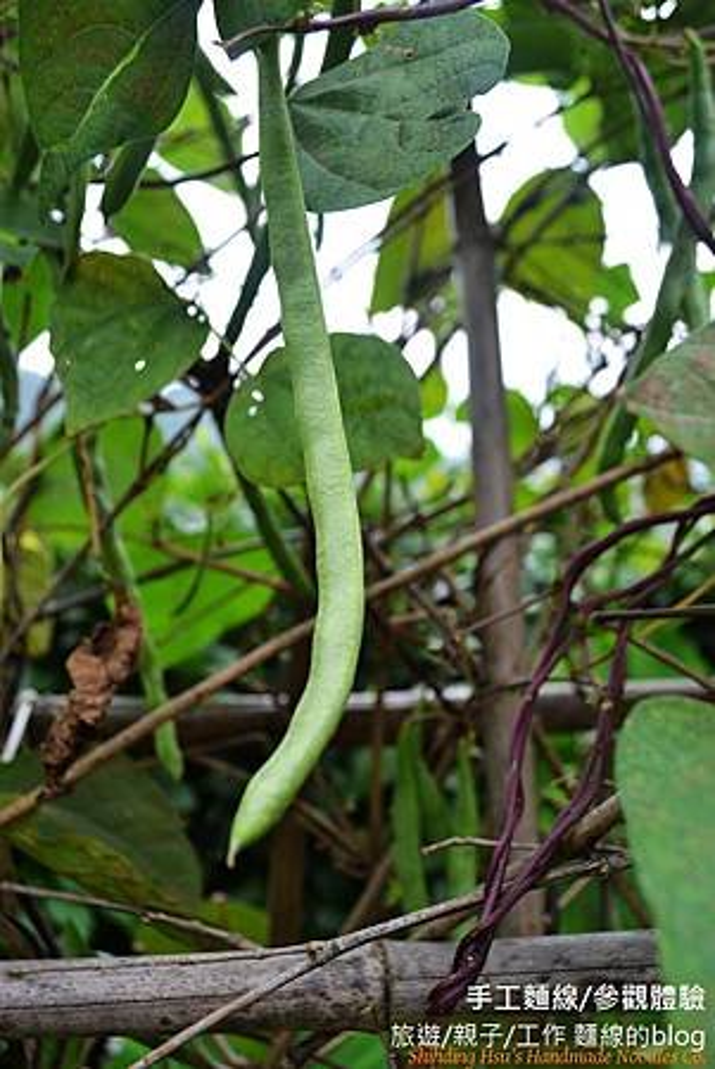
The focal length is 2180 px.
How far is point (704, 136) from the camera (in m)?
0.651
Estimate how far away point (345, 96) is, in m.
0.553
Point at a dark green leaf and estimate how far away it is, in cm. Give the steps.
Position in the image: (395, 110)
Edges: (305, 184), (497, 27)
Apparent span = sqrt((497 - 305)**2 + (184 - 27)**2) = 248 px
Actual span ~ 6.2 cm
Distance from the camera = focal length * actual span / apparent span = 2180 * 6.2 / 248 = 54.5 cm
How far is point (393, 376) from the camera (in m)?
0.621
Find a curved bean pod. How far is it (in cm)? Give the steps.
Position in the image: (321, 476)
Edges: (271, 41), (279, 818)
Apparent span = sqrt((279 - 271)**2 + (818 - 41)**2) = 777 px
Actual span ~ 17.3 cm
Distance from the camera = focal length * actual span / apparent span = 2180 * 17.3 / 777 = 48.5 cm
